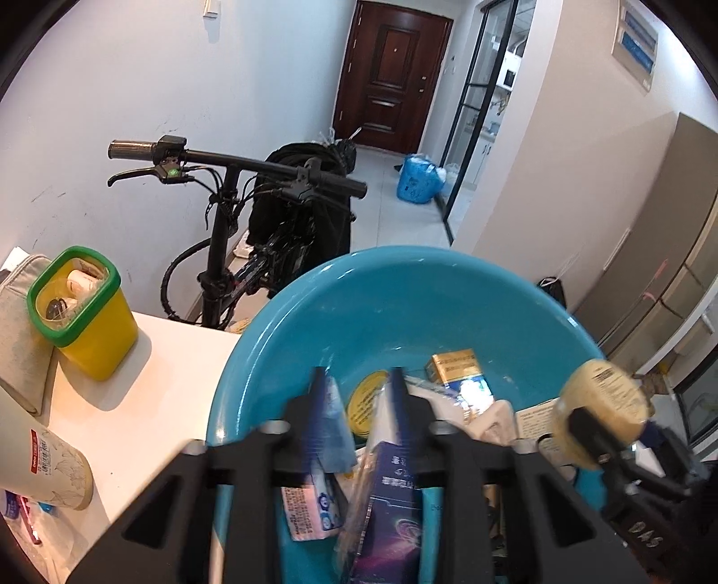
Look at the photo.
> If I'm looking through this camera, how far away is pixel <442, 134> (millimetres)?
2440mm
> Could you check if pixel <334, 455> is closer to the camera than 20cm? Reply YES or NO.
YES
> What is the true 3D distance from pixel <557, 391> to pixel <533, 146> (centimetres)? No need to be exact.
115cm
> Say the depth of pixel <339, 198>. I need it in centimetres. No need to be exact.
51cm
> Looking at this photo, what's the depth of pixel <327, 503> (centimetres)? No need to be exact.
13cm
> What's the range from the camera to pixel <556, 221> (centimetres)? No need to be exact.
111cm
